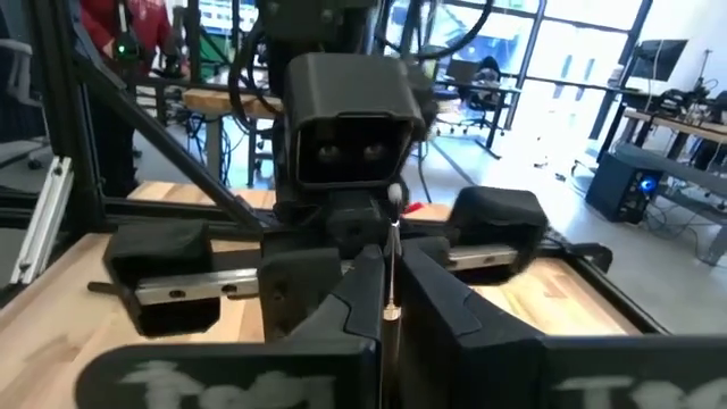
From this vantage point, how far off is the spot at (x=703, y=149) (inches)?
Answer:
Approximately 112.4 in.
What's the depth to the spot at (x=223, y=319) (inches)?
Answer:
Looks like 15.5 in.
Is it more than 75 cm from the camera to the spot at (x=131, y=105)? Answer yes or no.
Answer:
No.
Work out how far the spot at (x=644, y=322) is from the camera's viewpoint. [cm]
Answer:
46.4 cm from the camera.
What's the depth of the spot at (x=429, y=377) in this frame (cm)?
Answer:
About 7.5 cm from the camera.
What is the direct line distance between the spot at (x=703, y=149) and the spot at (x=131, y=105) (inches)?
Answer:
Around 150.5 in, point to point.
